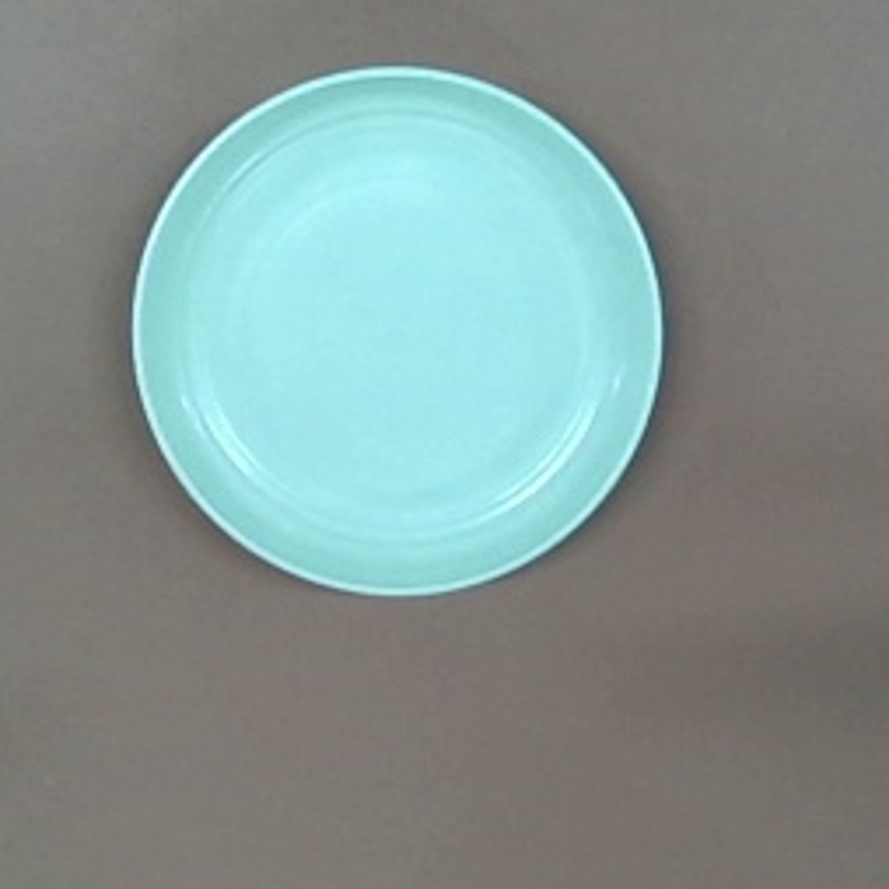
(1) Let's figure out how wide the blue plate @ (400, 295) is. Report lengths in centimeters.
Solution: 19.7
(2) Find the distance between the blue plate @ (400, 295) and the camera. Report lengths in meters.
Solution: 0.524
